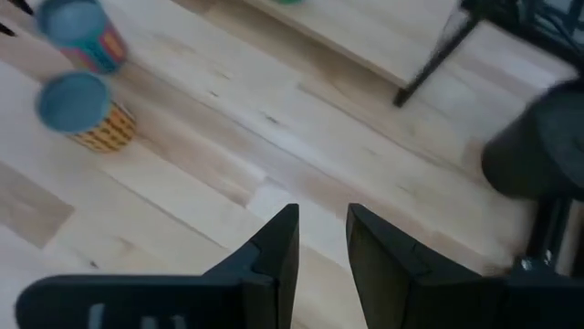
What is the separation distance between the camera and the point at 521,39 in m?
0.42

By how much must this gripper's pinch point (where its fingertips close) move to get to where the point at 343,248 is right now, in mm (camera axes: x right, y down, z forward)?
(40, 67, 204)

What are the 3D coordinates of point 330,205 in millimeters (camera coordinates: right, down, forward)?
(38, 42, 324)

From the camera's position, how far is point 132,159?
31.4 cm

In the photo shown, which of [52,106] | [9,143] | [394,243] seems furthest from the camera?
[9,143]

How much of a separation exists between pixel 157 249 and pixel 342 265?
0.19 metres

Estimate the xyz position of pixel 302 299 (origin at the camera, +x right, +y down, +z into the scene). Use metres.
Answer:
(0.006, 0.132, 0.294)

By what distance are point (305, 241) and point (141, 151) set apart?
200 mm

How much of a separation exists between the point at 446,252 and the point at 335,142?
17.3cm

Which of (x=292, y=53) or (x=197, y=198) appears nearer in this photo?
(x=197, y=198)

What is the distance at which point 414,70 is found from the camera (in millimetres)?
329

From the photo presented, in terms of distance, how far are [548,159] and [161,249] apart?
0.38 metres

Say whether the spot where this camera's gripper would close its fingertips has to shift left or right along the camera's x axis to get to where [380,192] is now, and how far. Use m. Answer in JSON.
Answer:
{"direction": "right", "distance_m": 0.085}

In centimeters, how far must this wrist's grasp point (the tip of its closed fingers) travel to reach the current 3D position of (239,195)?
22.0

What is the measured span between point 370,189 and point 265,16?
25.6 cm

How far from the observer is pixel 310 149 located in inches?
13.36

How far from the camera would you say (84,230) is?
29.0cm

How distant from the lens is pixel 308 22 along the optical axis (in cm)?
33.2

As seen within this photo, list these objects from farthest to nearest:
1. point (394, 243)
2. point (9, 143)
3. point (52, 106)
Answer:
point (9, 143) > point (52, 106) > point (394, 243)

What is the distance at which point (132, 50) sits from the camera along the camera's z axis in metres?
0.35

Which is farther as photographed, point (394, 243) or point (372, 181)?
point (372, 181)

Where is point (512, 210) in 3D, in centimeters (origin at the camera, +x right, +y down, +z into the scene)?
(25.4, 5.1, 34.4)

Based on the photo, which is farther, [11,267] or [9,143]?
[9,143]

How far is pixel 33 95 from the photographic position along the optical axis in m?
0.32

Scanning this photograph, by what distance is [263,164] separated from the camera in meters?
0.33

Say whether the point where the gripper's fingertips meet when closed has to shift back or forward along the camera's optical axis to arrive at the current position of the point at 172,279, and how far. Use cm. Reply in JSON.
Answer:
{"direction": "back", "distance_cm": 7.5}

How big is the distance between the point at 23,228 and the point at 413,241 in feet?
1.20
